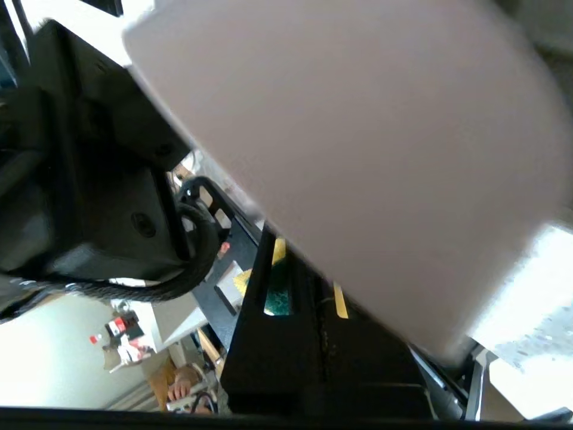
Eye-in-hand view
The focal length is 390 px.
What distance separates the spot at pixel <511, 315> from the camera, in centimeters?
21.8 centimeters

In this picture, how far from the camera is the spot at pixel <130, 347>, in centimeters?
159.8 centimeters

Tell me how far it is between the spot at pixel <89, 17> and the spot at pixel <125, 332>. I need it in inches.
54.4 inches

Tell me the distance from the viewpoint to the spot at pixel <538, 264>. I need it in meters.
0.194 meters

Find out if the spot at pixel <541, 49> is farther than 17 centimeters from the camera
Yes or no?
yes

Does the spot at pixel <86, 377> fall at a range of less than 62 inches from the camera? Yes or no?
no

